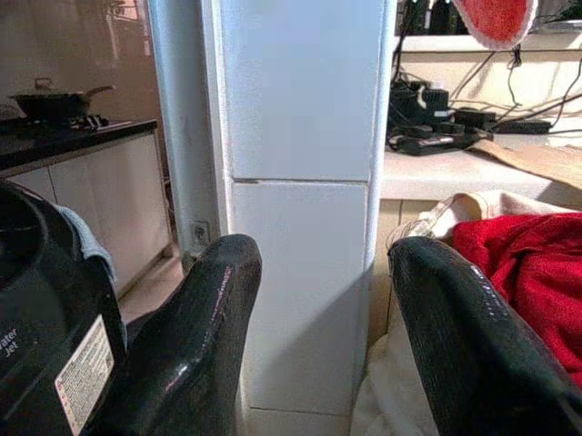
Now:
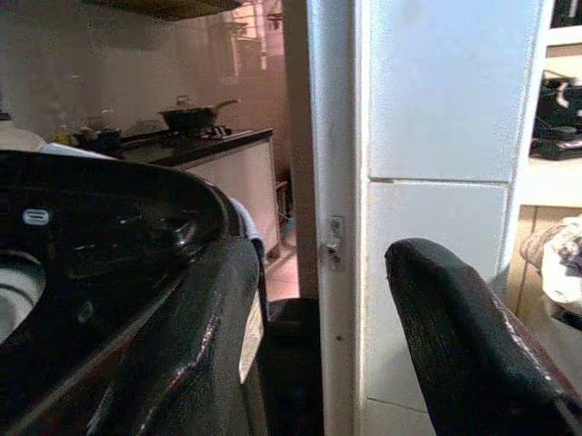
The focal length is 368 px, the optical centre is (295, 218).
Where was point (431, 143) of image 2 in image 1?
[293, 142]
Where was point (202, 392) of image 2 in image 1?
on the gripper
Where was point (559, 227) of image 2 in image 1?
[416, 222]
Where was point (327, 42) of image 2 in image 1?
[174, 26]
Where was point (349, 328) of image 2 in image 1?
hidden
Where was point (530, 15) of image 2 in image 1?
[378, 17]
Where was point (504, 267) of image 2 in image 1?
[369, 265]
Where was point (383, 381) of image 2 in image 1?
[263, 387]
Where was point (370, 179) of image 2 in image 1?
[234, 180]
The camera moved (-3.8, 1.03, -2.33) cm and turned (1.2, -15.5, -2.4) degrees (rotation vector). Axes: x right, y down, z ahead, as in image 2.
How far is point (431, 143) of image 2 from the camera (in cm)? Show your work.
In image 1: (293, 142)
Lens distortion: small
Without the rotation = (293, 142) rotated by (-1.2, 15.5, 2.4) degrees = (398, 149)
Shift in x = 398 - 431 = -33 px
Pixels from centre = 398 - 295 = 103 px
Depth = (focal length * move right - pixels from centre * move ahead) / shift = (368 * (-3.8) - 103 * (-2.33)) / (-33) = (-1398.4 - (-239.99)) / (-33) = -1158.41 / (-33) = 35.1 cm
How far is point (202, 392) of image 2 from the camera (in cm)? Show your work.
In image 1: it moves with the camera, so can't triangulate
Estimated depth ~ 6.1 cm
